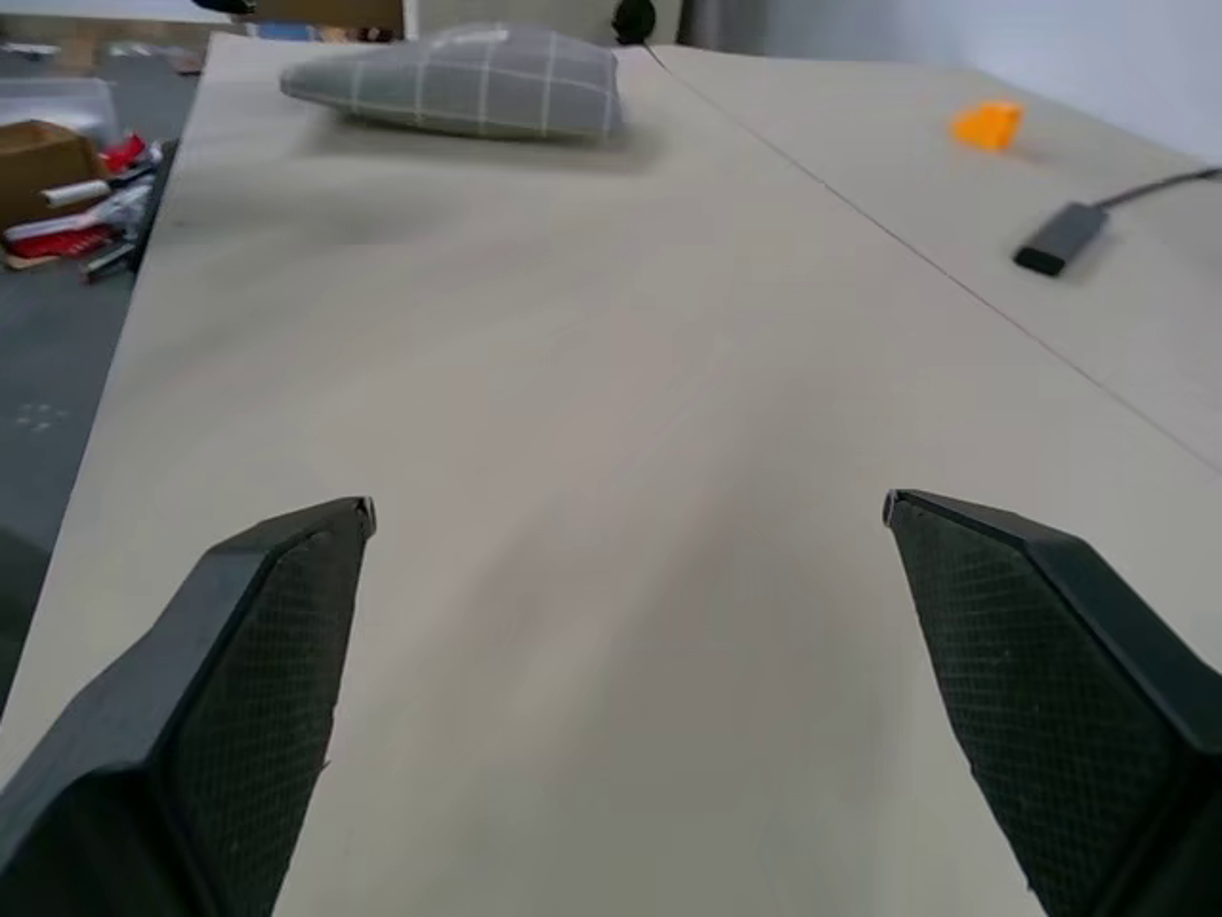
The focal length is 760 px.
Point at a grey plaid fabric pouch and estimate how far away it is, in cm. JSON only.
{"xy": [478, 81], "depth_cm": 44.8}
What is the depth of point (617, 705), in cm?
17.3
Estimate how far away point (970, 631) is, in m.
0.083
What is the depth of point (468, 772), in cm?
15.2
